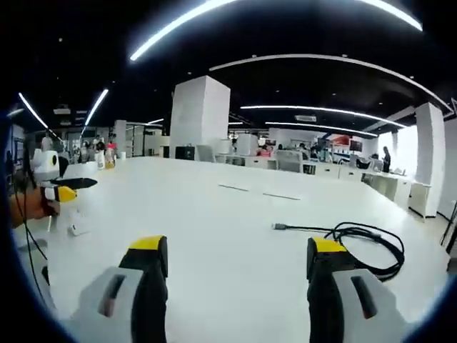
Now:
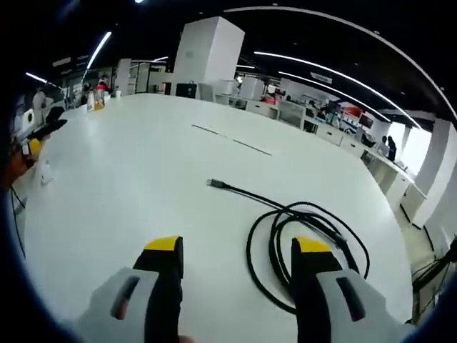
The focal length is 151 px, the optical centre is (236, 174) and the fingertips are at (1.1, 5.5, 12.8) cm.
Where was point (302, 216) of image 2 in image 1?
[346, 231]
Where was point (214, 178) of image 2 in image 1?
[276, 223]
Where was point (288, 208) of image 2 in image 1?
[335, 229]
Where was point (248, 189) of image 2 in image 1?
[303, 225]
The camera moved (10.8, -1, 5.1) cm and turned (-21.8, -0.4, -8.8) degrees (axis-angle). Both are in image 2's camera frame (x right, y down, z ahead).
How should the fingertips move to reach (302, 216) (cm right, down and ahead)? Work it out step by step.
In image 1: (346, 231)
Lens distortion: too large to triangulate
Depth by eye ~ 20.2 cm
Right of the camera ~ 9.7 cm
Down from the camera ~ 6.2 cm
Offset = (right, down, depth) - fingertips = (9.7, 6.2, 20.2) - (1.1, 5.5, 12.8) = (8.6, 0.7, 7.4) cm
Between the fingers? no
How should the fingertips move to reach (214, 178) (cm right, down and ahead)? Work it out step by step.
In image 1: (276, 223)
Lens distortion: small
Corrected for the turn = (276, 223) rotated by (21.8, 0.4, 8.8) degrees = (272, 169)
Shift in x = 272 - 214 = 58 px
Pixels from centre = 272 - 236 = 36 px
Depth = (focal length * move right - pixels from centre * move ahead) / shift = (151 * 10.8 - 36 * 5.1) / 58 = (1630.8 - 183.6) / 58 = 1447.2 / 58 = 25.0 cm
Right of the camera = (x - centre x) * depth / focal length = (214 - 236) * 25.0 / 151 = -3.6 cm
Down from the camera = (y - centre y) * depth / focal length = (178 - 174) * 25.0 / 151 = 0.7 cm
Offset = (right, down, depth) - fingertips = (-3.6, 0.7, 25.0) - (1.1, 5.5, 12.8) = (-4.7, -4.8, 12.2) cm
Between the fingers? no
